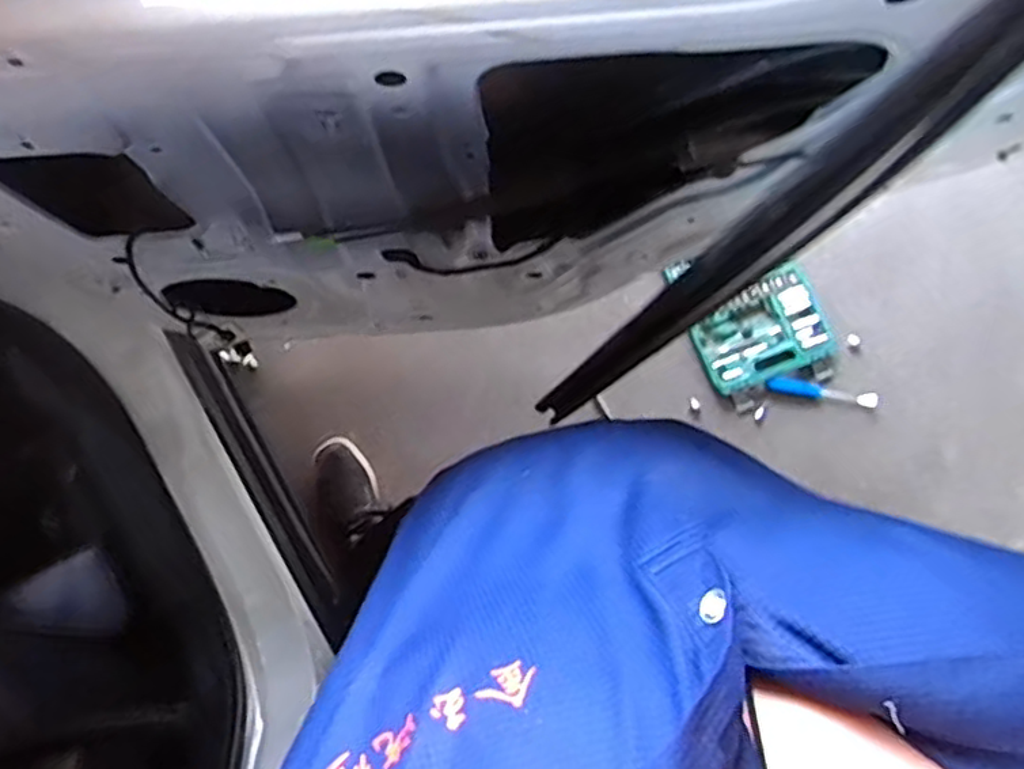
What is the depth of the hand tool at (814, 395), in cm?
146.6
